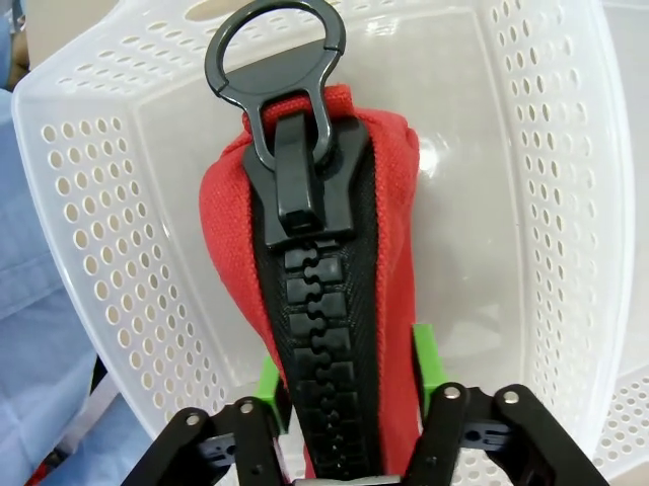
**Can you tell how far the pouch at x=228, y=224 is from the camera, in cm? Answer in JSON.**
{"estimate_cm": 8.9}

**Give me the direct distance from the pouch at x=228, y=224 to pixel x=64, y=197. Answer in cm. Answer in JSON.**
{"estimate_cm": 9.0}

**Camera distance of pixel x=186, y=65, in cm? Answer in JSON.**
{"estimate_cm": 14.7}

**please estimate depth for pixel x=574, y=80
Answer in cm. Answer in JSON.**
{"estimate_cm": 9.9}

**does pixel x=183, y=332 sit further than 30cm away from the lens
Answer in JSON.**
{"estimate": false}

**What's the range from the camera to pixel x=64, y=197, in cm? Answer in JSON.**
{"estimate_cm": 12.2}

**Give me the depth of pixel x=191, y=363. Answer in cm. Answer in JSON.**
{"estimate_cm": 18.1}

